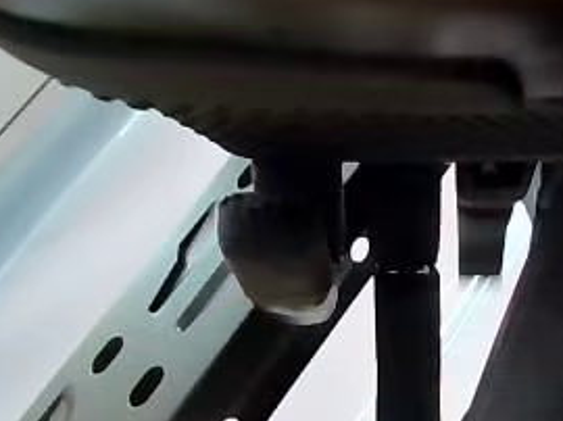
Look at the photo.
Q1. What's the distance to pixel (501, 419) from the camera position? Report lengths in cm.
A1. Looks like 6.5 cm.

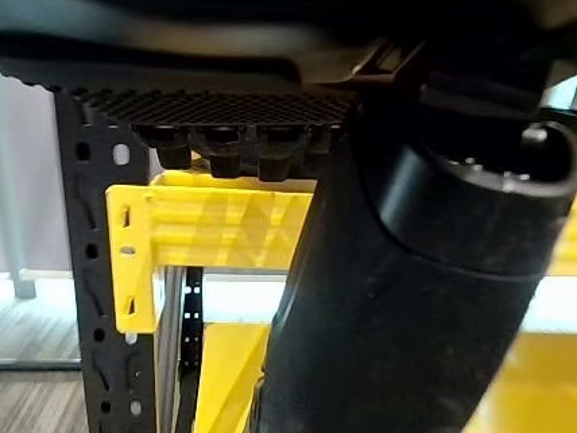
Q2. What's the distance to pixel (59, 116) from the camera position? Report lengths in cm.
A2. Looks like 26.5 cm.

